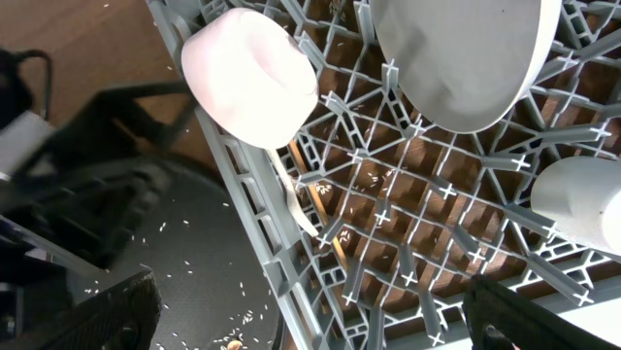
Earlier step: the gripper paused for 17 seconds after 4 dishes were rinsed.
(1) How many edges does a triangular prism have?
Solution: Nine
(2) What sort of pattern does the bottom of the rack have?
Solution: An open grid or lattice
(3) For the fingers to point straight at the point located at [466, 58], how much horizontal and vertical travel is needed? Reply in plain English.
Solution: Slide 4.5 inches right and 2.1 inches up.
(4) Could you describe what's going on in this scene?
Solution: A grey plastic rack with a grid base and upright pegs holds several white and pale grey dishes. It stands on a brown surface, beside a dark round area with small pale specks. Black gripper parts show at the left and along the bottom edge of the view.
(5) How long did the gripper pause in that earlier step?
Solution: 17 seconds
